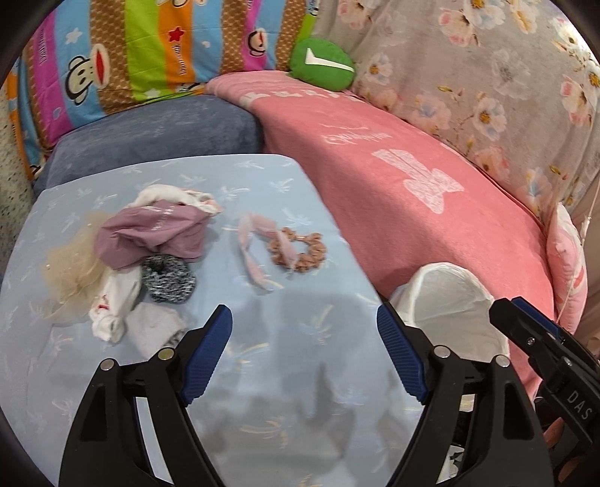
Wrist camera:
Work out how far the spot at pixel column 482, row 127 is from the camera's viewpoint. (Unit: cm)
63.7 cm
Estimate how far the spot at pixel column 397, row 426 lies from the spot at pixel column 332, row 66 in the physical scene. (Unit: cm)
132.5 cm
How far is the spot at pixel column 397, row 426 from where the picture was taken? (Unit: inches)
7.2 in
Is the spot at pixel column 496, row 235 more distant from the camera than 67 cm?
no
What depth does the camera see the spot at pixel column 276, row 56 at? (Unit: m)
0.851 m
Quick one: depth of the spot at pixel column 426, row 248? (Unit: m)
0.399 m
